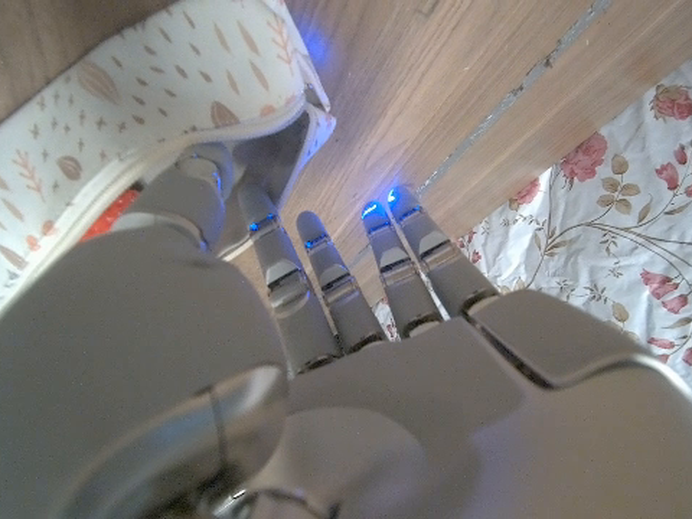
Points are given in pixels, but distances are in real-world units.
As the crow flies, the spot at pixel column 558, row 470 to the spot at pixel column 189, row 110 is 124 millimetres.
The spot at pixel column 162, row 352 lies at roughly 47 millimetres from the camera.
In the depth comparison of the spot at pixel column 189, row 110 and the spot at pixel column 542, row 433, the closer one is the spot at pixel column 542, row 433.
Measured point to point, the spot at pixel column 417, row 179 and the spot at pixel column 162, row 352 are 291 millimetres apart.
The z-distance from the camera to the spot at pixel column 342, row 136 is 210 millimetres.
